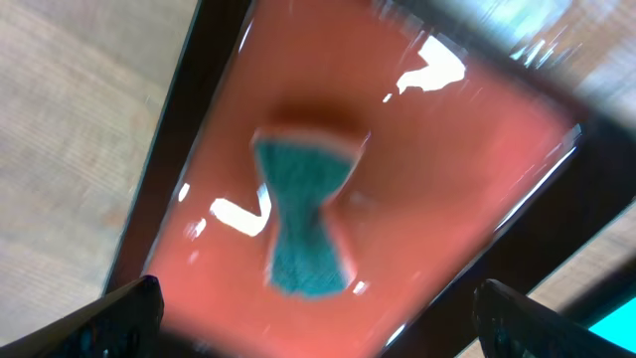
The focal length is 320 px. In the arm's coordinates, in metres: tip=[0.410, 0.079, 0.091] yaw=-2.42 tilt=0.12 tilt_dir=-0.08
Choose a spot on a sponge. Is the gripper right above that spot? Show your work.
Sponge: pixel (305, 168)
Where the gripper would land: (329, 199)
Error right in the image ≈ -0.011 m
Error up in the image ≈ 0.016 m
Image right, in the arm's axes = (cos(yaw), sin(yaw)) = (cos(-2.42), sin(-2.42)) = (-0.751, -0.661)
Image up, in the arm's axes = (-sin(yaw), cos(yaw)) = (0.661, -0.751)
Move = error right · image right + error up · image up = -0.011 · (-0.751, -0.661) + 0.016 · (0.661, -0.751) = (0.019, -0.005) m
Target = tip + move = (0.410, 0.079) + (0.019, -0.005) = (0.429, 0.074) m
Distance to move = √(0.019² + (-0.005)²) = 0.01965 m
Lined up (within 0.02 m)? 0.01965 < 0.02, so yes
